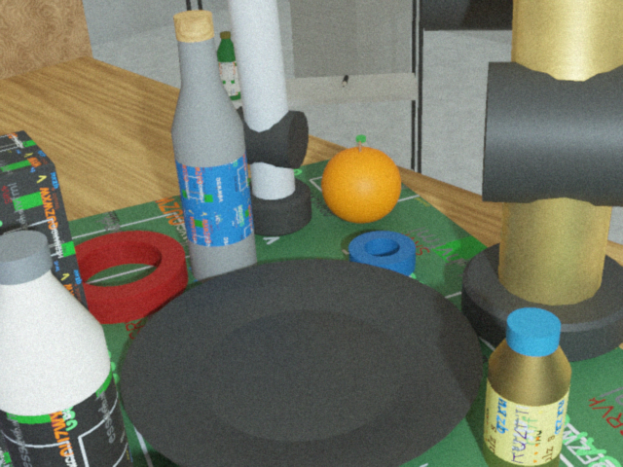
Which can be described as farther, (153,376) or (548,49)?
(153,376)

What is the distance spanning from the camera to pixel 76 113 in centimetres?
111.3

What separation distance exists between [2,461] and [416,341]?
0.998 feet

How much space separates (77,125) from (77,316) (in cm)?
72.3

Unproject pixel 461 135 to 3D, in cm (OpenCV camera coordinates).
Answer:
(51.4, -33.4, 273.9)

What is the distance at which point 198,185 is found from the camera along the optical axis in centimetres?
66.2

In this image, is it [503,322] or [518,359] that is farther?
[503,322]

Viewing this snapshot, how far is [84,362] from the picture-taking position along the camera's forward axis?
0.400 m

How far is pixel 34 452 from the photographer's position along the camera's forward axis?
1.348ft

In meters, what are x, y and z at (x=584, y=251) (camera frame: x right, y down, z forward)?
(0.196, 0.013, 0.575)

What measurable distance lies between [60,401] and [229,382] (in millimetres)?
201

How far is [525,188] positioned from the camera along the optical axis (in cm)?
54.6

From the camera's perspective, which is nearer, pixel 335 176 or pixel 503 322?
pixel 503 322

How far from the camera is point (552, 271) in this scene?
58.2cm

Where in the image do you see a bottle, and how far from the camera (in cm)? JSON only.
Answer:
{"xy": [527, 393], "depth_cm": 46.0}

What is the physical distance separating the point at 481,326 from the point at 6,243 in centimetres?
36.3

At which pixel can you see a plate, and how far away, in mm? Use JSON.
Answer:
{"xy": [302, 369], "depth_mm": 596}

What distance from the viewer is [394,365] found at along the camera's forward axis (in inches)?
23.38

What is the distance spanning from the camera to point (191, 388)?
580 millimetres
